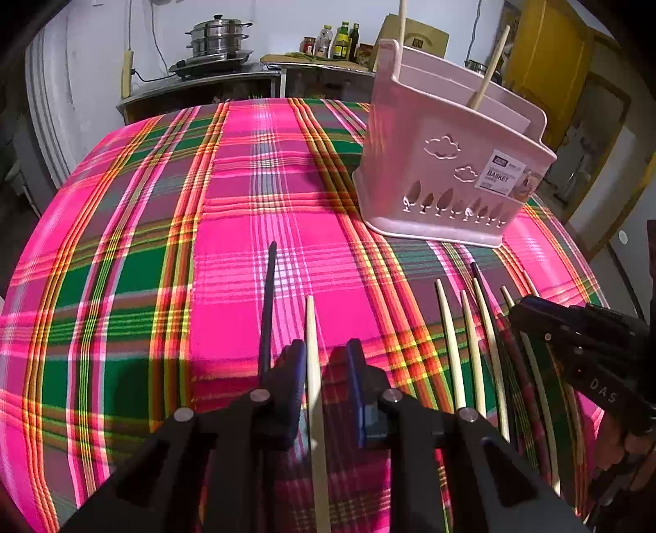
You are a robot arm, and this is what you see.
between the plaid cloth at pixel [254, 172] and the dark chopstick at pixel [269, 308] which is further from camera plaid cloth
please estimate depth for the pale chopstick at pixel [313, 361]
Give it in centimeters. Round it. 12
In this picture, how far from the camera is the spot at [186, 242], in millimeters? 159
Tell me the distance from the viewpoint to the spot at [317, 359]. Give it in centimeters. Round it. 12
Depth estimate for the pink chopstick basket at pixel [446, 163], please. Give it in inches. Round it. 5
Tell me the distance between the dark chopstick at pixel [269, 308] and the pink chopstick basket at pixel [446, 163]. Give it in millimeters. 144
